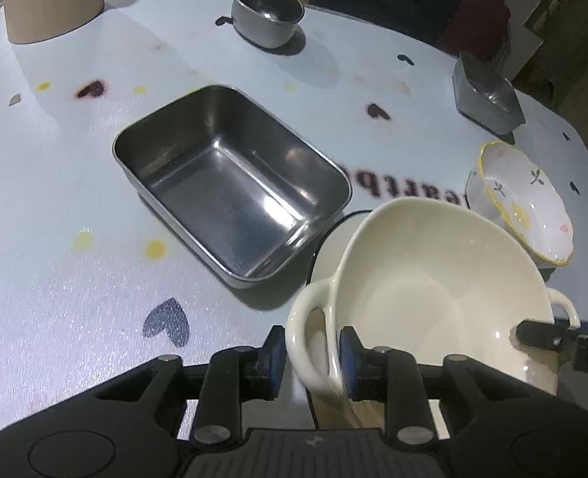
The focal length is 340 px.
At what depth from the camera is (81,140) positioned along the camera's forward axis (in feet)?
0.741

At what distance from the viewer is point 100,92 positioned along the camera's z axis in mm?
253

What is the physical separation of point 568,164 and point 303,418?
0.601 meters

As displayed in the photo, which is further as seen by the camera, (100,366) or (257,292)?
(257,292)

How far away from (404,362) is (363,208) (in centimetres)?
18.2

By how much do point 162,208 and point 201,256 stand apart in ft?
0.117

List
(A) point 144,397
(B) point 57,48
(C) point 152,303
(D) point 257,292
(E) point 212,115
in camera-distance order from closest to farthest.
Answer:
(A) point 144,397
(C) point 152,303
(D) point 257,292
(E) point 212,115
(B) point 57,48

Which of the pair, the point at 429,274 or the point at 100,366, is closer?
the point at 100,366

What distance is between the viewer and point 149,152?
0.688ft

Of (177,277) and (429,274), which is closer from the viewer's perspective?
(177,277)

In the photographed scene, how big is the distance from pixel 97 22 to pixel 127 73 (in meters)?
0.137

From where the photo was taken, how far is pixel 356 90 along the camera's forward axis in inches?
13.47

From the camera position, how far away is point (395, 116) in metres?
0.338

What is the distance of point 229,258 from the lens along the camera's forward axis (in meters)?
0.213

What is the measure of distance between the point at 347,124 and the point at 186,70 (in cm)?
16.4

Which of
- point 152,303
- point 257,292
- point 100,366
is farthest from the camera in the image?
point 257,292

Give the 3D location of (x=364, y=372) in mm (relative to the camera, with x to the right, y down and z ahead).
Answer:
(21, 40, 97)

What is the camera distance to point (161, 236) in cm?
20.9

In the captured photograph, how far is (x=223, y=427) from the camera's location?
62mm

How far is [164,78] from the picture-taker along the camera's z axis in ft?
0.916

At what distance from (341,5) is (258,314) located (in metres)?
0.817

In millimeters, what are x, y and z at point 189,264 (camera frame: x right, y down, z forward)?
(-64, 15, 205)

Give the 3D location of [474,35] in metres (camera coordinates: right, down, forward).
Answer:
(0.991, -1.163, 1.494)
